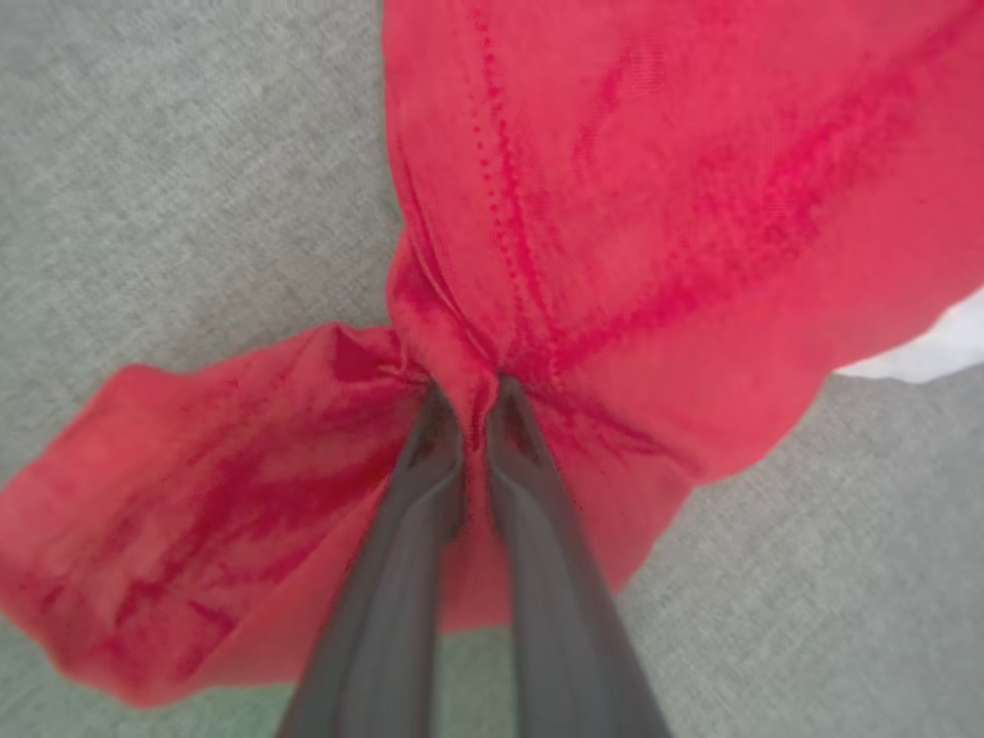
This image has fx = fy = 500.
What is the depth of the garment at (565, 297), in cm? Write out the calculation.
True size ≈ 10.6 cm
Opposite edges: (385, 74), (713, 479)
Apparent size = √((713 - 385)² + (479 - 74)²) = 521 px
Depth = focal length · true size / apparent size = 500 · 10.6 / 521 = 10.2 cm
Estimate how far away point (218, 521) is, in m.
0.092
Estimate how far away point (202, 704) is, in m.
0.094
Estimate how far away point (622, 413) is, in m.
0.098
